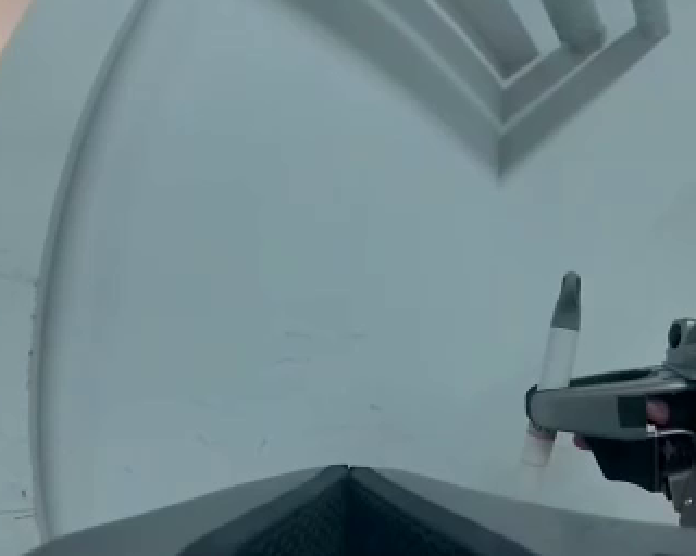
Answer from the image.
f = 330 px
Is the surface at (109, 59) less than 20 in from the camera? Yes.
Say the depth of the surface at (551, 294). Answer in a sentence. In camera coordinates, the surface at (551, 294) has a depth of 30.3 in.
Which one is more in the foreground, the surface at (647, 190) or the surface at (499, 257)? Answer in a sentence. Of the surface at (499, 257) and the surface at (647, 190), the one nearer the lens is the surface at (647, 190).
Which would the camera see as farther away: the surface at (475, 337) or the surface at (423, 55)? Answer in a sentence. Of the surface at (475, 337) and the surface at (423, 55), the one farther from the camera is the surface at (475, 337).
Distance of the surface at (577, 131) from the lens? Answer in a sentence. The distance from the camera to the surface at (577, 131) is 30.9 in.
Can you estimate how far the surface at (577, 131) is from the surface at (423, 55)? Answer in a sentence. The direct distance between the surface at (423, 55) and the surface at (577, 131) works out to 19.1 in.
